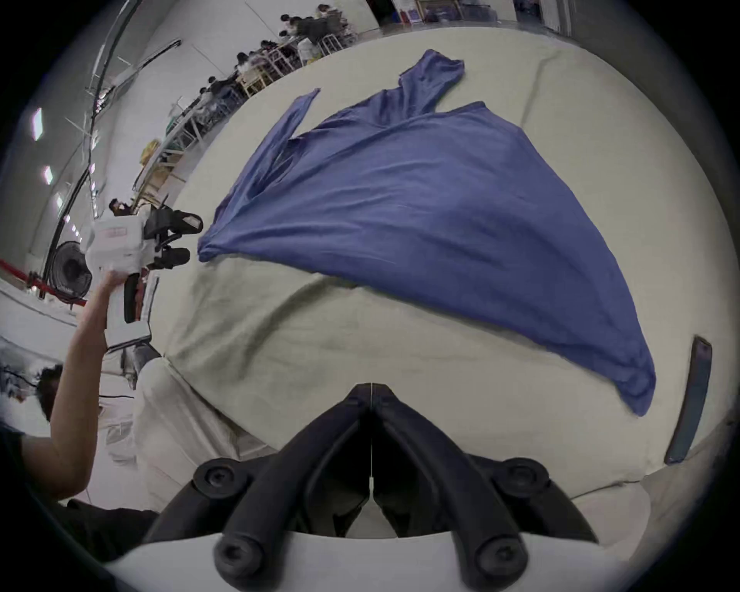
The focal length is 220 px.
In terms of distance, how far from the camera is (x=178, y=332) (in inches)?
13.29
